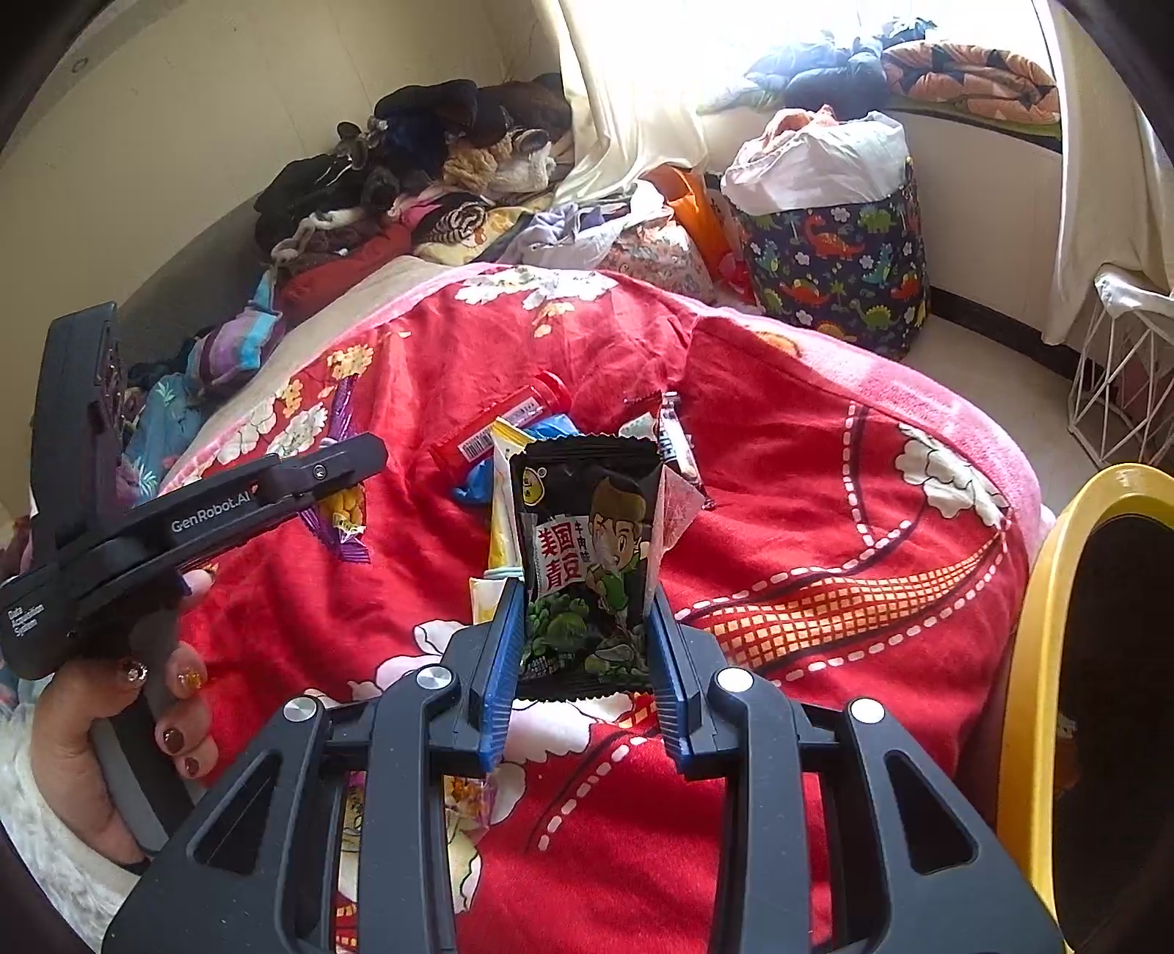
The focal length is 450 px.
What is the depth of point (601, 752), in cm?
13.1
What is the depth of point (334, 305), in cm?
114.4
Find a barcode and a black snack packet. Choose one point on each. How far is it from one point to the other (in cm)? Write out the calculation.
Barcode: pixel (475, 445), depth ≈ 26.0 cm
Black snack packet: pixel (585, 494), depth ≈ 11.5 cm
Offset across the image ≈ 6.9 cm
Depth offset = 26.0 - 11.5 = 14.5 cm
Total distance = sqrt(offset across the image^2 + depth offset^2) = sqrt(6.9^2 + 14.5^2) = 16.1 cm
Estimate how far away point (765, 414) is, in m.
0.235
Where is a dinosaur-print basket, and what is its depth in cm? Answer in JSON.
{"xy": [837, 269], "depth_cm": 83.9}
